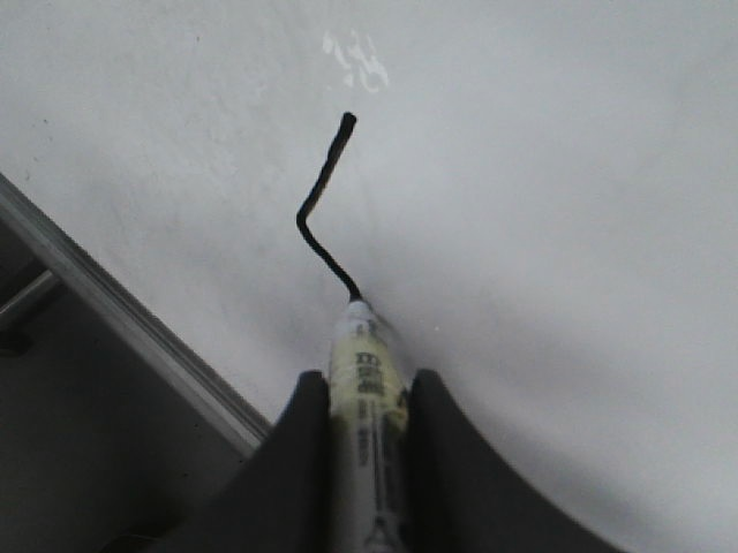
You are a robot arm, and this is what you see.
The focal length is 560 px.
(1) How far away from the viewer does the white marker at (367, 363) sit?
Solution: 4 inches
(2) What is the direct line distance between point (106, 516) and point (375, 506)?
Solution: 50 inches
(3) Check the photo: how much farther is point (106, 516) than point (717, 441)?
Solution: 39 inches
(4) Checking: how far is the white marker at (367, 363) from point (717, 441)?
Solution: 4 inches
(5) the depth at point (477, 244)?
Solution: 7 inches
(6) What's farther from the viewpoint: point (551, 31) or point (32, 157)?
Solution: point (32, 157)
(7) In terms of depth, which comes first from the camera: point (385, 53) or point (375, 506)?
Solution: point (375, 506)
